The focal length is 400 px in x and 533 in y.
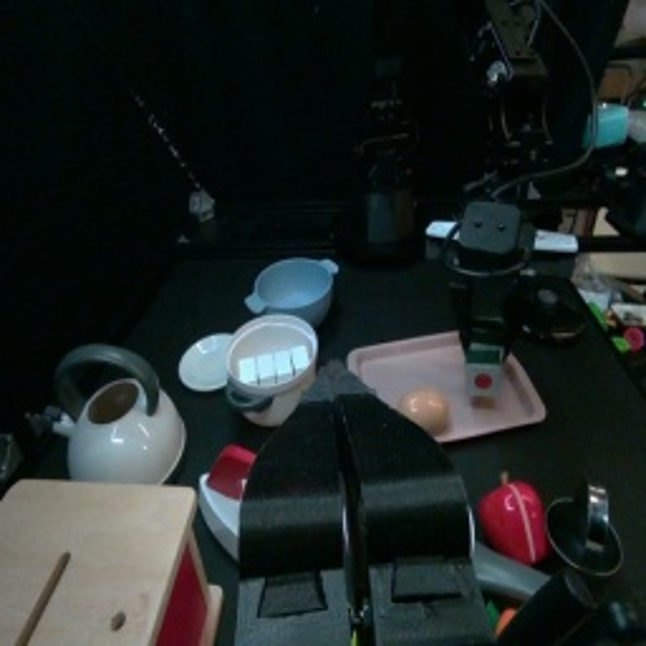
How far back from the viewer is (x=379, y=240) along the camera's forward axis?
2.603 feet

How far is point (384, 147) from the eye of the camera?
2.434 ft

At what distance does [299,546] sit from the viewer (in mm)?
65
